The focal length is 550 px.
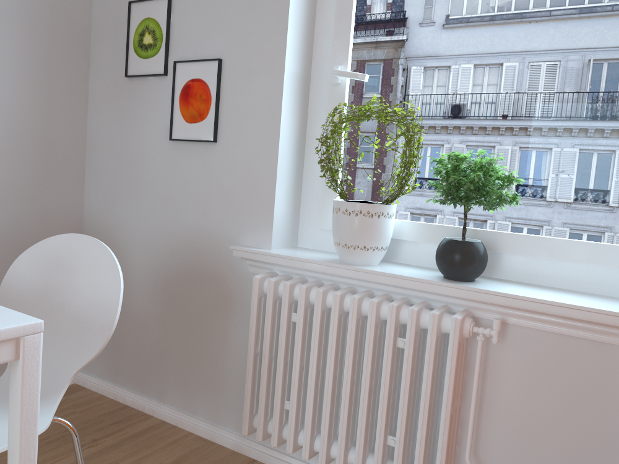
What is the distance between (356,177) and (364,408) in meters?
0.81

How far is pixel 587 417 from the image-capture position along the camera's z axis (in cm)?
152

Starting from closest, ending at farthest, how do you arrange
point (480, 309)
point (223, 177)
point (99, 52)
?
point (480, 309) < point (223, 177) < point (99, 52)

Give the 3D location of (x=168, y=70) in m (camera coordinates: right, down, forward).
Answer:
(-0.59, -0.67, 2.26)

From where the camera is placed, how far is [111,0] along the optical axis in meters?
2.42

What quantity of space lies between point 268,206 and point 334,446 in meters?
0.86

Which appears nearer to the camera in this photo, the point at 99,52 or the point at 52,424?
the point at 52,424

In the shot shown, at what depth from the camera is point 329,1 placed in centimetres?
207

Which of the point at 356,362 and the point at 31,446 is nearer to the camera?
the point at 31,446

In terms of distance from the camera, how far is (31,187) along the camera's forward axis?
2346 millimetres

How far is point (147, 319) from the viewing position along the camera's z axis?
2.39 m

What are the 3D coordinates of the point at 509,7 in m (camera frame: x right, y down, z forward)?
(0.63, -0.71, 1.74)

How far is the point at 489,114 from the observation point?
5.83ft

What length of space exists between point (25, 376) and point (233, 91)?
1.37 meters

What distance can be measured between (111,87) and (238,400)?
148cm

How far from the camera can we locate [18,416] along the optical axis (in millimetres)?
1025

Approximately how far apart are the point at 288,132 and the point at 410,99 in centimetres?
48

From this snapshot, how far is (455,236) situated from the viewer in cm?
184

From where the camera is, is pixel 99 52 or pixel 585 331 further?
pixel 99 52

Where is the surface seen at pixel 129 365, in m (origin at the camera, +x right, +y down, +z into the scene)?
(-0.82, 0.61, 2.46)

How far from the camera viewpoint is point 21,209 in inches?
91.2

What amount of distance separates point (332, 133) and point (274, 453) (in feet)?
3.94

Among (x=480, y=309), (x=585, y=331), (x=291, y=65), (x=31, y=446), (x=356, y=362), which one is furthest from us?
(x=291, y=65)
